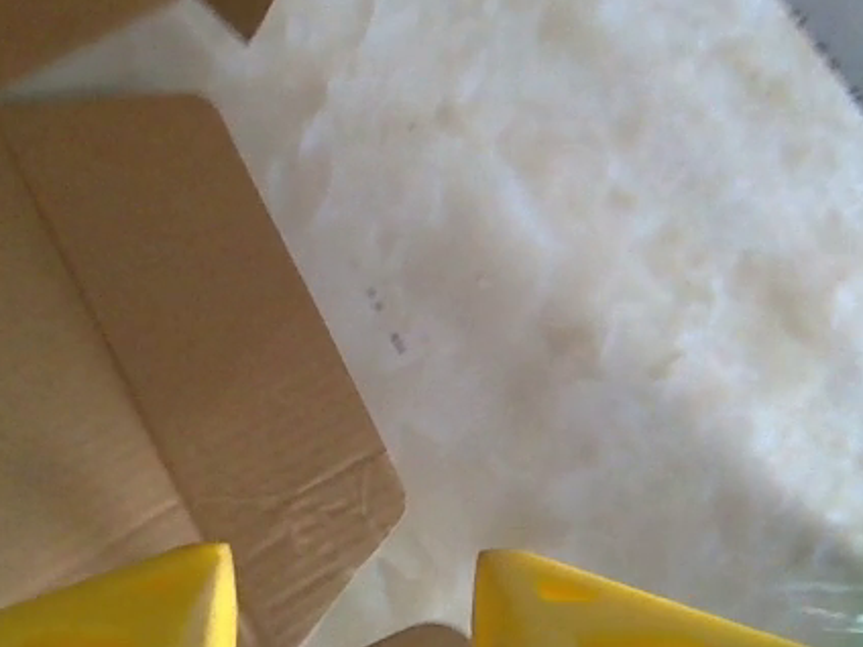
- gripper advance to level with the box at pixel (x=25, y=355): 0.087 meters
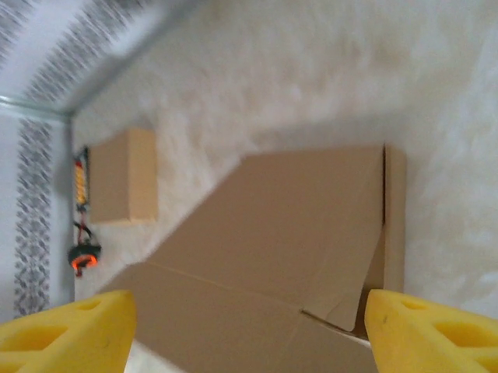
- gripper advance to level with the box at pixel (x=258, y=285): 0.058 meters
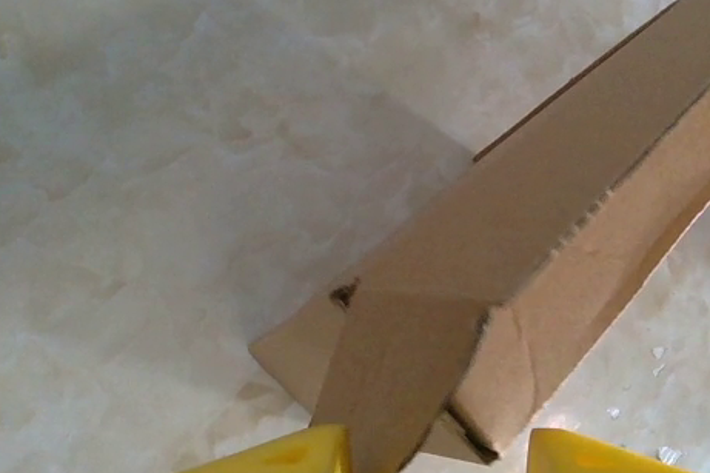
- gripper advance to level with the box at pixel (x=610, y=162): 0.034 meters
